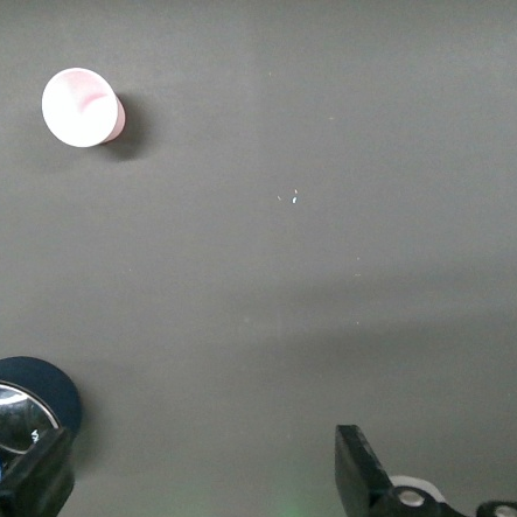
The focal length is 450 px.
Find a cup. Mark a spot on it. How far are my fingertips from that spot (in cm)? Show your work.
Where the fingertips would meet: at (205, 456), depth ≈ 16.4 cm
Cup: at (83, 111), depth ≈ 52.8 cm
Ahead = object depth − fingertip depth = 52.8 − 16.4 = 36.4 cm
Right of the fingertips ≈ -16.6 cm
Down from the fingertips ≈ -26.6 cm
Total distance = √(ahead² + right² + down²) = √(36.4² + (-16.6)² + (-26.6)²) = 48.0 cm
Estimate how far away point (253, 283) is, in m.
0.587
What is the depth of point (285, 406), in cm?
63.1
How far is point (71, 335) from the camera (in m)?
0.606
